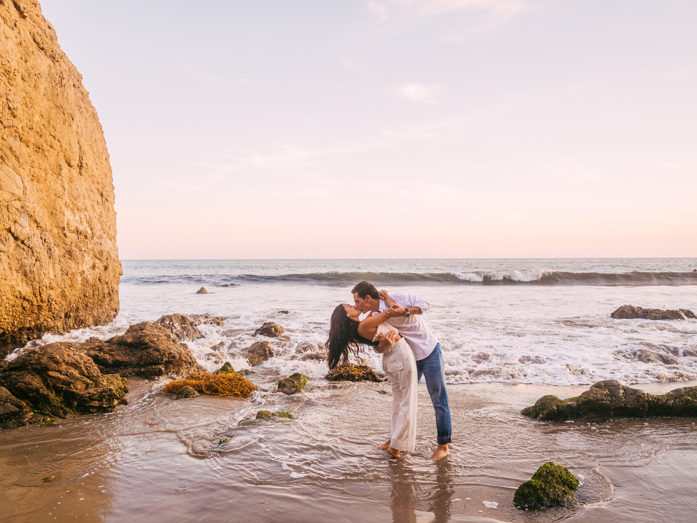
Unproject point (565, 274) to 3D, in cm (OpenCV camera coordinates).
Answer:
(1618, 99, 2967)

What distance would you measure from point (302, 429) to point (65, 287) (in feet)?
20.9

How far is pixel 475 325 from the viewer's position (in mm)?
11278

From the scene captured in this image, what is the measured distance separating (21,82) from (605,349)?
12510 millimetres

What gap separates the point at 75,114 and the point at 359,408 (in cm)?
895

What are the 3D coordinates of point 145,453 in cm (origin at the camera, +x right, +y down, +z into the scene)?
(-199, 188, 382)

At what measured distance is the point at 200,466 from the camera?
3.54m

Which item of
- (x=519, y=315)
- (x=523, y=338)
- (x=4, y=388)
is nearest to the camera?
(x=4, y=388)

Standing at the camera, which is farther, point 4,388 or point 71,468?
point 4,388

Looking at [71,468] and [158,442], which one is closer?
[71,468]

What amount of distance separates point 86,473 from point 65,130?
7.86 m

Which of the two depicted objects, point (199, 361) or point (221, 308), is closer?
point (199, 361)

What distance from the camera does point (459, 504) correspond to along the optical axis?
10.0 ft

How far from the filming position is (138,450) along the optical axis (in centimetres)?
388

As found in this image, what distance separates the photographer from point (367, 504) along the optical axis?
3.02 metres

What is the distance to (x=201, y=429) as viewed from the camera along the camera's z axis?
4.51 m

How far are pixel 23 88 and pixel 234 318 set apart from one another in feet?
26.1

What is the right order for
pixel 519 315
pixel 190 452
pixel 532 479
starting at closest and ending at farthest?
pixel 532 479 → pixel 190 452 → pixel 519 315

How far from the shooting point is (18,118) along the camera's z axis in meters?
6.93

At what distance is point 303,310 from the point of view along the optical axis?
583 inches

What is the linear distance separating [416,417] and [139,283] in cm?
3039

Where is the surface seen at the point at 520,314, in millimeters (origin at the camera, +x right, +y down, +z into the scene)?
(5740, 1780, 13272)

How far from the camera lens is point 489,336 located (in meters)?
9.78
